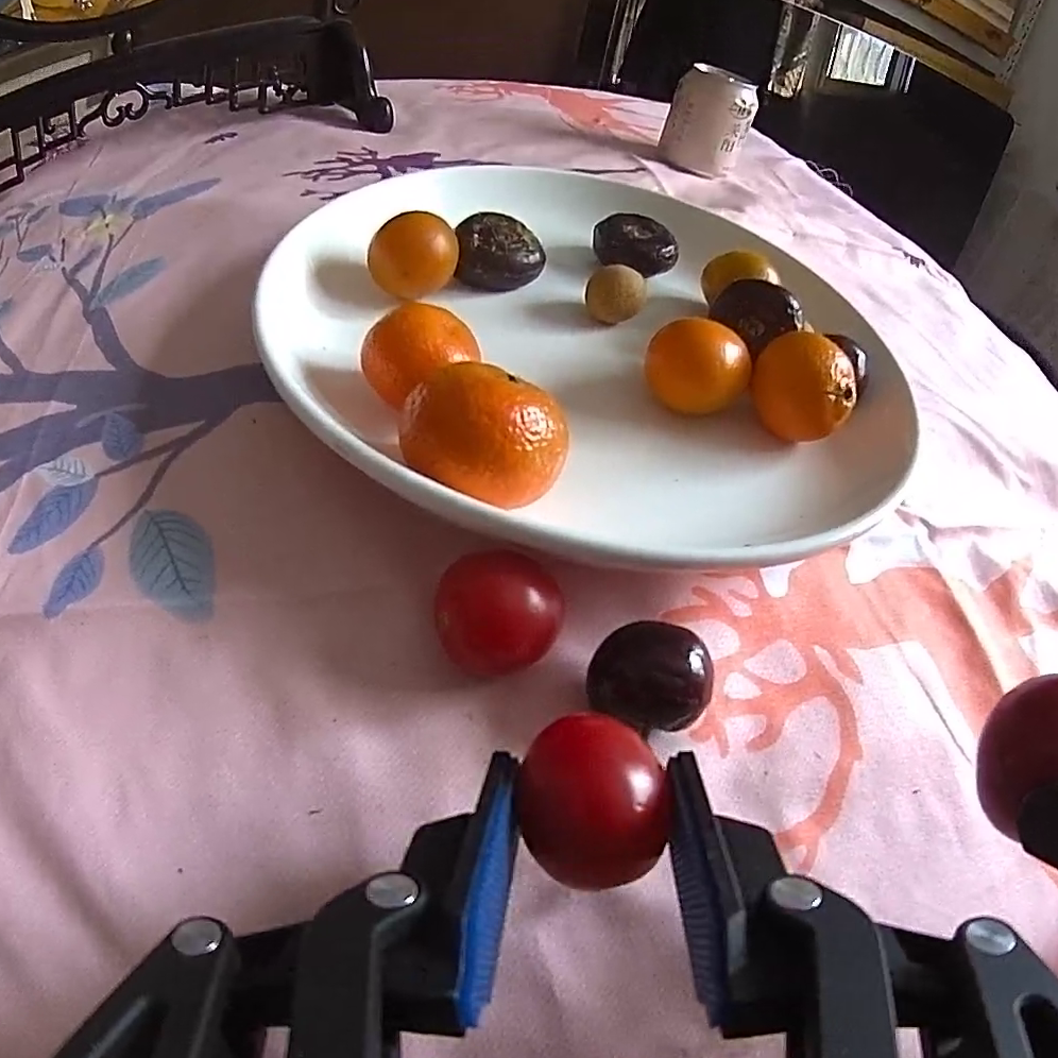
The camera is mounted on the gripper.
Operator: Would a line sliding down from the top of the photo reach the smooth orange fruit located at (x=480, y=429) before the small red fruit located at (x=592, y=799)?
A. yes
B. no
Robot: A. yes
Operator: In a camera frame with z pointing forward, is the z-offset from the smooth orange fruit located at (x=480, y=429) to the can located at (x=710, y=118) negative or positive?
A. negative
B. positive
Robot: B. positive
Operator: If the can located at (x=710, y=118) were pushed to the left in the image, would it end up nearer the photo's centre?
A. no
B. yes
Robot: B. yes
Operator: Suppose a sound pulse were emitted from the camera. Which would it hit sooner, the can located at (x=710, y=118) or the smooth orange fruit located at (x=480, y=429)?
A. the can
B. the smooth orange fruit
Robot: B. the smooth orange fruit
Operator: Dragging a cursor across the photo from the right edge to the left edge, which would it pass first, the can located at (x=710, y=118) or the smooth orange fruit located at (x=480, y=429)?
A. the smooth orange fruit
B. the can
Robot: B. the can
